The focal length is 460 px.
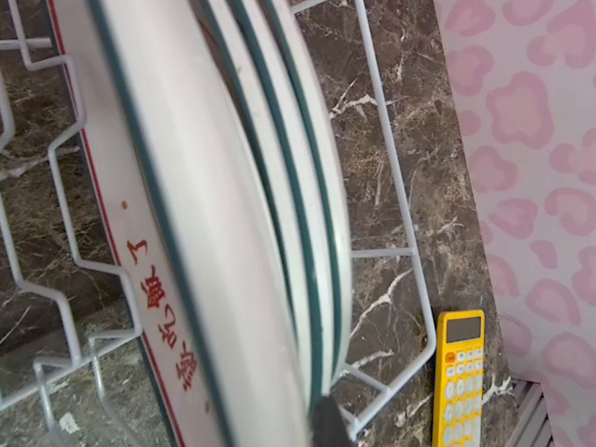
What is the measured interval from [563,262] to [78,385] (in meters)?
0.570

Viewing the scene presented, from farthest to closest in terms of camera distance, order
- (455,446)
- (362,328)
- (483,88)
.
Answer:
1. (483,88)
2. (455,446)
3. (362,328)

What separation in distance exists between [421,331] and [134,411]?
0.961 ft

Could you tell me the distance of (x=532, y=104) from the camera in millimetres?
561

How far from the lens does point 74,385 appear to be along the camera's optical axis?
0.255 meters

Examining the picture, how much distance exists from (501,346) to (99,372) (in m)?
0.501

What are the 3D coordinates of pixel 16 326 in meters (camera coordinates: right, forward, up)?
(-0.138, 0.235, -0.046)

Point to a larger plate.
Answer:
[166, 174]

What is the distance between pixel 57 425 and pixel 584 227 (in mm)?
577

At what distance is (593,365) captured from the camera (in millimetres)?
620

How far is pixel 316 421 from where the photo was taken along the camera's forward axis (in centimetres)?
9.0

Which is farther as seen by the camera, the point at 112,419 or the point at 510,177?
the point at 510,177

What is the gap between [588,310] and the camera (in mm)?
602

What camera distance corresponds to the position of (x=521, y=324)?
669mm

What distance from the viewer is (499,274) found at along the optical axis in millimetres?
665

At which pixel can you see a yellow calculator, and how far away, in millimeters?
[458, 390], 493 millimeters

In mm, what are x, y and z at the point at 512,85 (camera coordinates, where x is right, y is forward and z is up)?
(270, 567, 164)

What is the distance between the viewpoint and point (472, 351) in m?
0.511

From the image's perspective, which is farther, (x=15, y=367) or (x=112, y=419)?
(x=112, y=419)
